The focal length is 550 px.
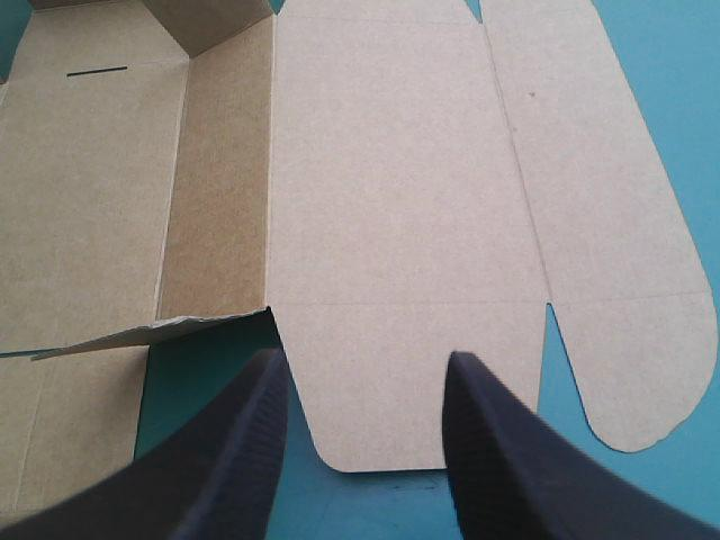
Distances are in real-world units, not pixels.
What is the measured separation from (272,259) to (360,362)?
0.091 metres

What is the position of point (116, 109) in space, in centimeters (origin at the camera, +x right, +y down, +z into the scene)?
(-21.8, -12.1, 50.5)

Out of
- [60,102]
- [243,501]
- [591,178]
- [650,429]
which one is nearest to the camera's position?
[243,501]

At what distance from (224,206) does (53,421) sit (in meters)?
0.180

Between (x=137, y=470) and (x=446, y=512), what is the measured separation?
279mm

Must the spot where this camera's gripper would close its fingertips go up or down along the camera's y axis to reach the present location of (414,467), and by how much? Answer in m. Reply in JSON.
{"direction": "down", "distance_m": 0.091}

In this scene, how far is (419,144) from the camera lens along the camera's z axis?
43.8 cm

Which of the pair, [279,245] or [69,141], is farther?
[69,141]

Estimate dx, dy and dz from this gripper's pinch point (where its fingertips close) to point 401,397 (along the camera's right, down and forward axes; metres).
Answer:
(0.023, 0.058, 0.205)

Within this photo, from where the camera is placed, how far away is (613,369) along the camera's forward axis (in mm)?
340

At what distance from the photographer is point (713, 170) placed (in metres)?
0.402

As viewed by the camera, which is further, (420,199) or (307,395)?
(420,199)

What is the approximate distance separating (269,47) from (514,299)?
289mm

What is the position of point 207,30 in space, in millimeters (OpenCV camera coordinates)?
(-135, -190, 499)

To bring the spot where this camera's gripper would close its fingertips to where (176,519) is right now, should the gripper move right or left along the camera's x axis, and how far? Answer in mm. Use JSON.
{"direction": "left", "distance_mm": 21}

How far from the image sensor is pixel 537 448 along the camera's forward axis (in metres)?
0.081

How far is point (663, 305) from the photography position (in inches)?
14.01

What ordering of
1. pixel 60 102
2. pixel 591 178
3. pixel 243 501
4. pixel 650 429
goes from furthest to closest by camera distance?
pixel 60 102, pixel 591 178, pixel 650 429, pixel 243 501

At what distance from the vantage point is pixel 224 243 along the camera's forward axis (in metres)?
0.393

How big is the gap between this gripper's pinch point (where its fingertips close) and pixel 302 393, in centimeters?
21.1

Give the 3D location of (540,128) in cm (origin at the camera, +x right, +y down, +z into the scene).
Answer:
(14.2, -9.0, 43.6)

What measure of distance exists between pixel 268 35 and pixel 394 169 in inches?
6.66

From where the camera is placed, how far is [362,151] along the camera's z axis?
43.5cm

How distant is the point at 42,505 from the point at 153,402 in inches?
3.32

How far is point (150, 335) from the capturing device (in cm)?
31.8

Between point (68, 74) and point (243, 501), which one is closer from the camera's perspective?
point (243, 501)

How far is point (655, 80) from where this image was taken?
450 mm
